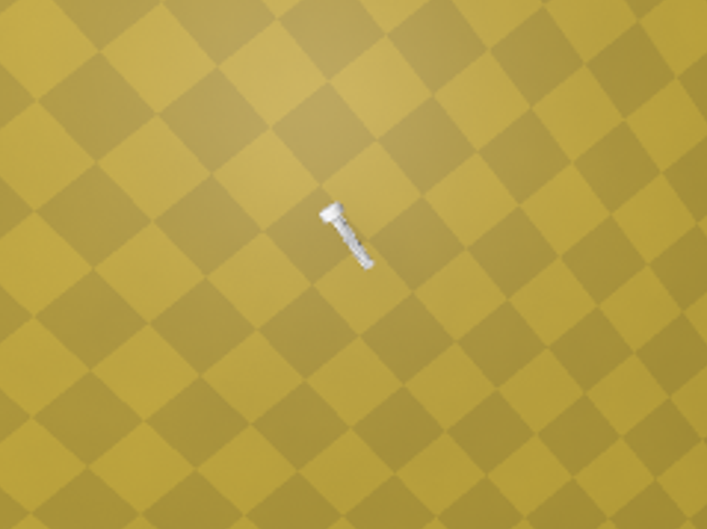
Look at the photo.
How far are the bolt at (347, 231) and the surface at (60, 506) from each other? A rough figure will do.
About 13 cm.
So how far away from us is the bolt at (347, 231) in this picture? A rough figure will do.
33 cm, roughly.
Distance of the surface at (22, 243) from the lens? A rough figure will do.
It's about 34 cm away.
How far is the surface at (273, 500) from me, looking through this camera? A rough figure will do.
It's about 36 cm away.
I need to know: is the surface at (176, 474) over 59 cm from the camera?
nope
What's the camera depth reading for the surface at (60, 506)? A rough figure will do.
35 cm from the camera.
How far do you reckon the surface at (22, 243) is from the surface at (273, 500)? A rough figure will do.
Around 11 cm, point to point.
